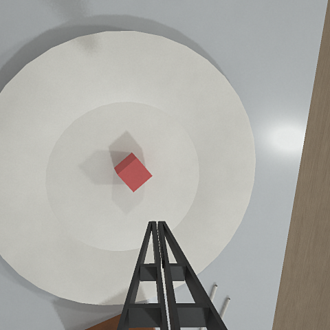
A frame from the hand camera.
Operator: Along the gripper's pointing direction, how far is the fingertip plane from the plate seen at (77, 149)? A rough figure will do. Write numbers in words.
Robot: ten centimetres
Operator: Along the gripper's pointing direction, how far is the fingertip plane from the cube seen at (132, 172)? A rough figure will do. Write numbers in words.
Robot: nine centimetres
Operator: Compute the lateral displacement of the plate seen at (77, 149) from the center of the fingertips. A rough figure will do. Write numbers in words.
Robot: left: six centimetres
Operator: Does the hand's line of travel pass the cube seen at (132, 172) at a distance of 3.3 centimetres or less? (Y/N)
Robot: Y
